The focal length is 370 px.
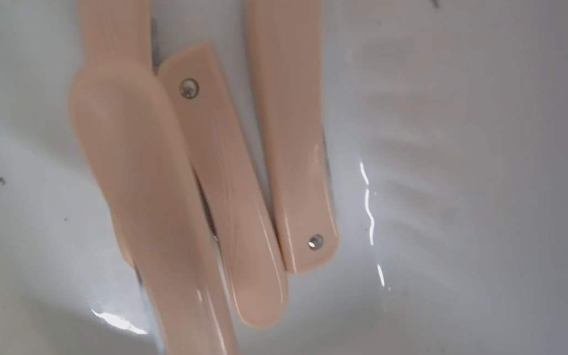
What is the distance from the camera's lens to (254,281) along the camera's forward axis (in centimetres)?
13.8

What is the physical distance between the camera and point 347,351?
6.55 inches

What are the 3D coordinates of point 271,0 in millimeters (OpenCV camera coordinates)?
(-4, -50, 113)

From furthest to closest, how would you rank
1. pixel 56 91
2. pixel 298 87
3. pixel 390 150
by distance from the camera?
1. pixel 390 150
2. pixel 298 87
3. pixel 56 91

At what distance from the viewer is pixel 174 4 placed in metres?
0.107

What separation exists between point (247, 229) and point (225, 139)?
0.103 feet

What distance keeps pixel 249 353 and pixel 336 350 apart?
0.036 meters

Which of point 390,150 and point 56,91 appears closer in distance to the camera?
point 56,91

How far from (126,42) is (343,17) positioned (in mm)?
72

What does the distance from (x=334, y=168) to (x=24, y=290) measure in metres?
0.120

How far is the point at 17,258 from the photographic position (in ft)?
0.360

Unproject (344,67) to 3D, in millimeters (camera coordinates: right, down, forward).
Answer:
(19, -36, 136)

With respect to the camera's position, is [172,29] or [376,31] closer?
[172,29]

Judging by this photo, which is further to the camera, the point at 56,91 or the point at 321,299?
the point at 321,299

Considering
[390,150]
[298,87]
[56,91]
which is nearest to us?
[56,91]

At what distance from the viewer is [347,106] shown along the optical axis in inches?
5.56

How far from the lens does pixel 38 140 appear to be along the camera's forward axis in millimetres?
103

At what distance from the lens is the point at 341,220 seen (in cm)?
15.3

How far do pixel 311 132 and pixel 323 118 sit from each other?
0.40 inches

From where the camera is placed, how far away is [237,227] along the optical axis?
129 mm

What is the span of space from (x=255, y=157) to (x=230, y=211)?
0.066 feet

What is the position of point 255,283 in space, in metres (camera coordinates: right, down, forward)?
(-0.012, 0.037, 0.139)

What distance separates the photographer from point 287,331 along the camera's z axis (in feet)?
0.520
